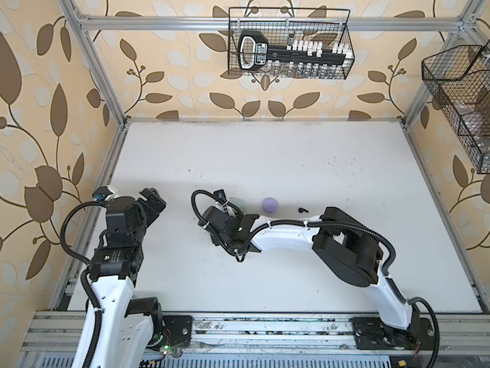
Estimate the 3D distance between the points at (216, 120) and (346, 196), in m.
0.588
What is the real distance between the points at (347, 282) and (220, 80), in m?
0.803
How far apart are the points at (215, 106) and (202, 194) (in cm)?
52.0
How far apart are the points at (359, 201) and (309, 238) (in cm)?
52.5
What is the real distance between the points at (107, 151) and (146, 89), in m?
0.292
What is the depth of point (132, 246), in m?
0.596
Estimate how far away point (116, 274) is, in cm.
52.9
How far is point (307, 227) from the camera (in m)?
0.560
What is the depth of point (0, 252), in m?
0.669
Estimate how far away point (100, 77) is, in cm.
108.2
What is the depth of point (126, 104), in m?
1.218
